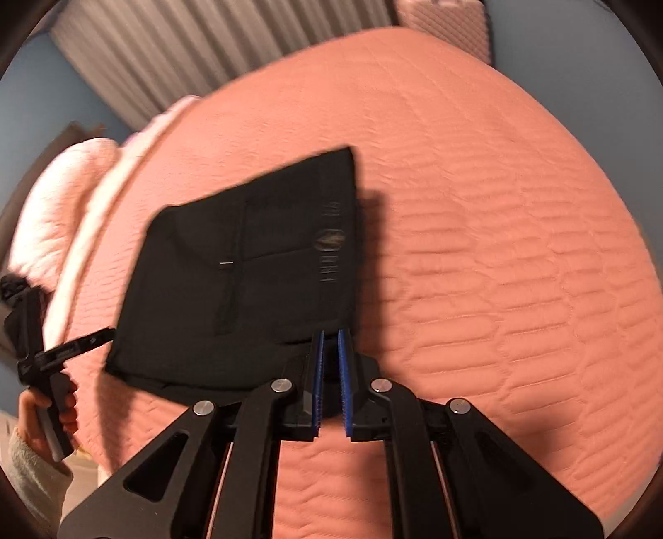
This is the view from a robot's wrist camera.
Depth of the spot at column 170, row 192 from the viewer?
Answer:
It's 43.8 cm away.
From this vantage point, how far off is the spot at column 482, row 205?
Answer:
Roughly 19.3 cm from the viewpoint.
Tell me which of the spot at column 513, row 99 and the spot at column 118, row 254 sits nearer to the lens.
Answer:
The spot at column 513, row 99, by the look of it.
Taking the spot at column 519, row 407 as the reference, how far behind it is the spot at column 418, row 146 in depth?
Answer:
14.2 cm behind.
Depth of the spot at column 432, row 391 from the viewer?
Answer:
14.2 cm or so.
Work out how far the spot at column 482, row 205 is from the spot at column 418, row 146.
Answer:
Close to 11.2 cm.
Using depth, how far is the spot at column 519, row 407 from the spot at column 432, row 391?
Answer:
My estimate is 6.6 cm.
